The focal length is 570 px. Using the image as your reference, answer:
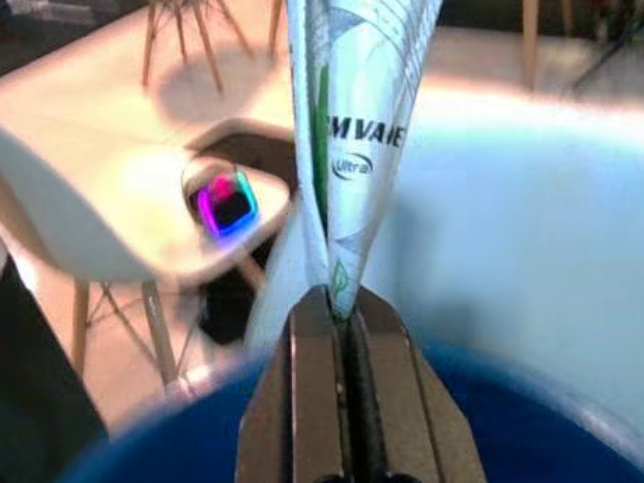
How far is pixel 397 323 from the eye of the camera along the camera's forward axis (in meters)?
0.09

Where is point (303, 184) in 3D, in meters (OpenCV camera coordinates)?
(-0.003, -0.010, 0.103)

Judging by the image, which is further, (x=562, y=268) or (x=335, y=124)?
(x=562, y=268)

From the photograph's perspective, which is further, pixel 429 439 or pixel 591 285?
pixel 591 285

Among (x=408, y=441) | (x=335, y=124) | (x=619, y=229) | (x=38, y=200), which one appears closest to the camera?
(x=408, y=441)

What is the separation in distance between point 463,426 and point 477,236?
0.782 feet

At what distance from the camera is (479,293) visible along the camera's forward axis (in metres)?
0.31

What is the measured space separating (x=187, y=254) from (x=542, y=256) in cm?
56.9

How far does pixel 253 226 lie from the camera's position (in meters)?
0.84

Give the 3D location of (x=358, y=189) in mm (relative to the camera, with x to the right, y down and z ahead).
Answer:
(6, -9, 100)

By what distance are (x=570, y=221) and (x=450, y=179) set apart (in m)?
0.06

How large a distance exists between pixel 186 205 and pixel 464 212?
59.5cm

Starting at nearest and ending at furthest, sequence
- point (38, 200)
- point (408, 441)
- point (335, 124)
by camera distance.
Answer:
point (408, 441) → point (335, 124) → point (38, 200)

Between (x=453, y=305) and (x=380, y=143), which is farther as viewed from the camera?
(x=453, y=305)

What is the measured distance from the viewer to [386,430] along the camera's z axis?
72 millimetres

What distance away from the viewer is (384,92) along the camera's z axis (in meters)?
0.10

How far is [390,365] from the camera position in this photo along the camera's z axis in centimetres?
8.2

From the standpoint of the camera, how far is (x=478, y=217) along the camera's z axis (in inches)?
11.90

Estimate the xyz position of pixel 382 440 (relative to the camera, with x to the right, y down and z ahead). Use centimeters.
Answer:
(0.7, 2.5, 7.1)

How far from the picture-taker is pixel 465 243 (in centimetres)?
30.6

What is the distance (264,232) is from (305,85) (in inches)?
30.24

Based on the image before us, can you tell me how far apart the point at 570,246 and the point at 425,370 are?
22.8cm

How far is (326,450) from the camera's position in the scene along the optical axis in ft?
0.23
